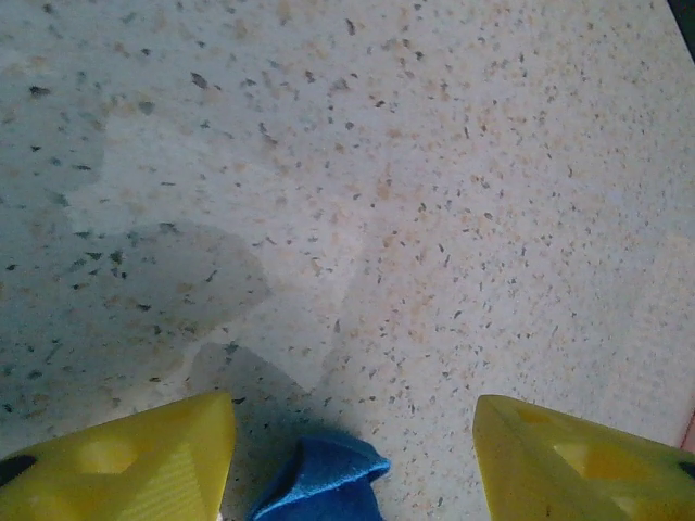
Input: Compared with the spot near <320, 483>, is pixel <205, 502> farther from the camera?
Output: No.
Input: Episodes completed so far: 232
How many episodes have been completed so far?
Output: 232 episodes
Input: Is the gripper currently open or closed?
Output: Open
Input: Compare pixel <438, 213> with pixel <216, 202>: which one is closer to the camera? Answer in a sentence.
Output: The nearer one is pixel <216, 202>.
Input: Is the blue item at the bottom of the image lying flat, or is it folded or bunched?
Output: Folded or bunched
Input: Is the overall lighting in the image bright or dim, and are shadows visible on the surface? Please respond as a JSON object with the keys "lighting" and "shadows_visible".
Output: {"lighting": "dim", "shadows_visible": true}
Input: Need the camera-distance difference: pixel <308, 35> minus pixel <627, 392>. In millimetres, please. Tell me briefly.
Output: -207mm, approximately.
